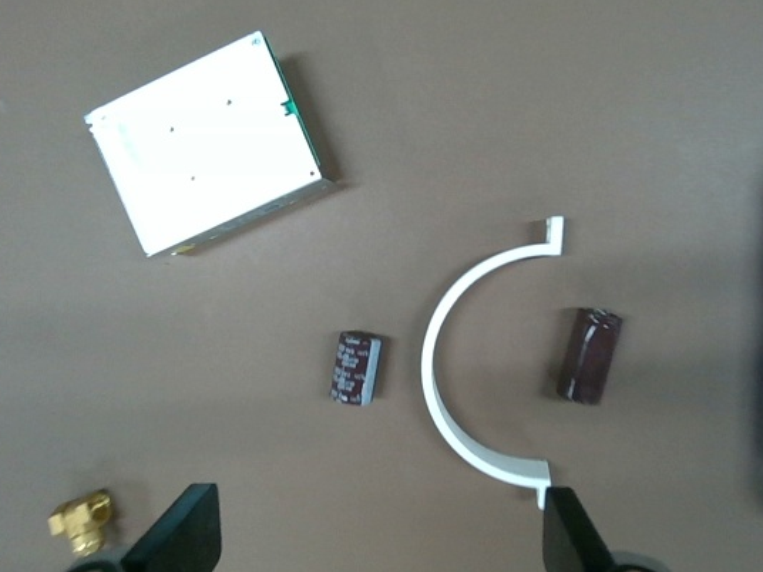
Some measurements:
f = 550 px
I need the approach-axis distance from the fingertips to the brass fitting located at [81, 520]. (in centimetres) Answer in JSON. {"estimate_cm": 23.5}
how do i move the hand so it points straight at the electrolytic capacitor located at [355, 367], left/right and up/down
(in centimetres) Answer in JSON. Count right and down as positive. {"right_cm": -3.1, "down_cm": -0.3}
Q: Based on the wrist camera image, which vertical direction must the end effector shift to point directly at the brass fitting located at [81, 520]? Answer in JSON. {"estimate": "down"}
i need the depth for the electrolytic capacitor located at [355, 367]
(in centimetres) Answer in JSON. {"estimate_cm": 37.3}
